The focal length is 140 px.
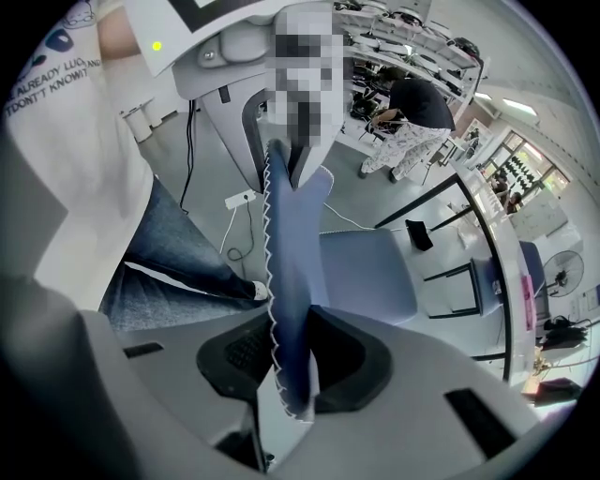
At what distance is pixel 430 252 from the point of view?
1100 millimetres

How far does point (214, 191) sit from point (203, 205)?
0.574ft

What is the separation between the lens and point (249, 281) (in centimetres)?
86.5

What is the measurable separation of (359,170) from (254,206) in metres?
1.27

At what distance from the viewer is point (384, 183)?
4.840 feet

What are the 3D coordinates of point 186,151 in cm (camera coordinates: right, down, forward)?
(-156.4, -117.5, 146.9)

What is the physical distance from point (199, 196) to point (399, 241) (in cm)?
194.0

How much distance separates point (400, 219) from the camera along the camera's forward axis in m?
1.25

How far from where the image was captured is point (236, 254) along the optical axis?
3.314ft

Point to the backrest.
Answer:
(287, 262)

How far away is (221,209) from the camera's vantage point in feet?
3.75

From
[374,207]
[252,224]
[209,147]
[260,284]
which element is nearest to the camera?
[260,284]

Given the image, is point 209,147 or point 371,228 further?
point 209,147

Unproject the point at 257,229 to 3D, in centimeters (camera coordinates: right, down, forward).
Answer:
(-33.7, -5.8, 110.4)

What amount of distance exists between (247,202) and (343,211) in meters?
0.87

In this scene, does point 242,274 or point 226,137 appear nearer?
point 226,137

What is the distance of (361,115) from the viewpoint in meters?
1.44

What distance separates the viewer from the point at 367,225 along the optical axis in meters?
1.21
